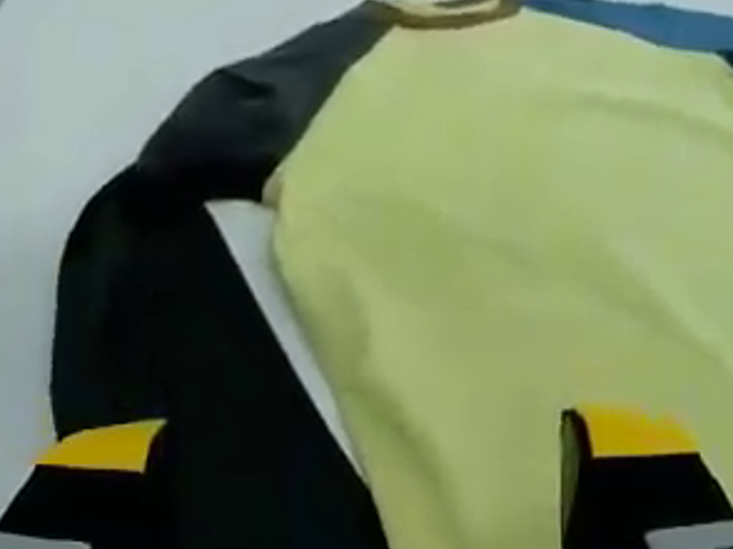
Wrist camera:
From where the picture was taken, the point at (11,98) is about 33 centimetres away.
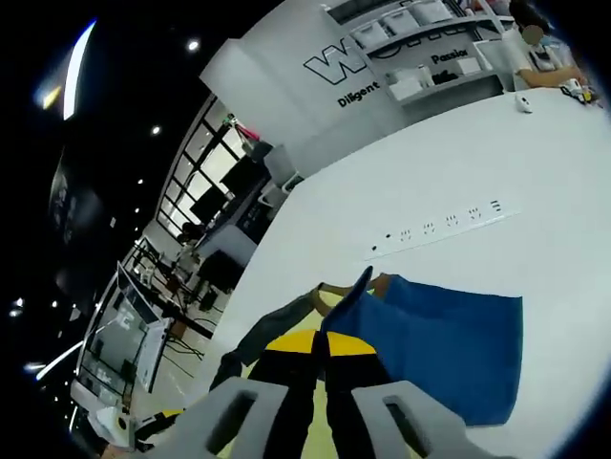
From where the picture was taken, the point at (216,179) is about 367 centimetres away.
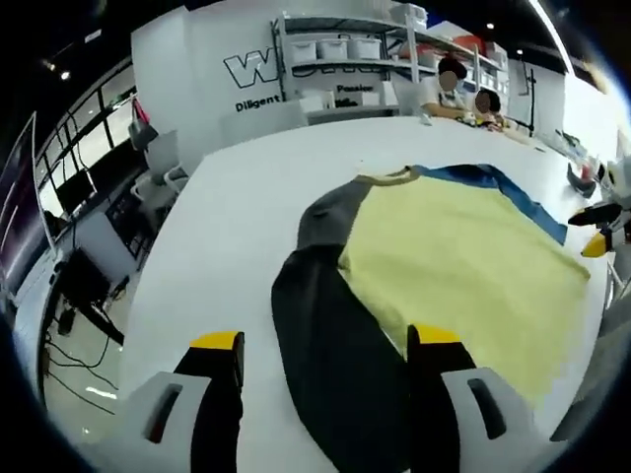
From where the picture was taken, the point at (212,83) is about 167 centimetres away.
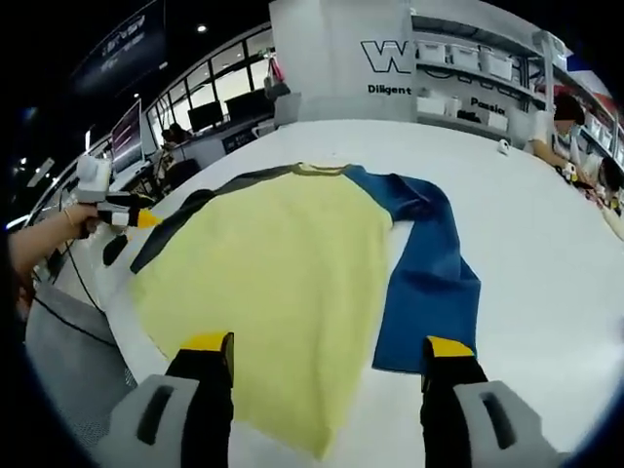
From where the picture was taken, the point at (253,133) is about 204 centimetres away.
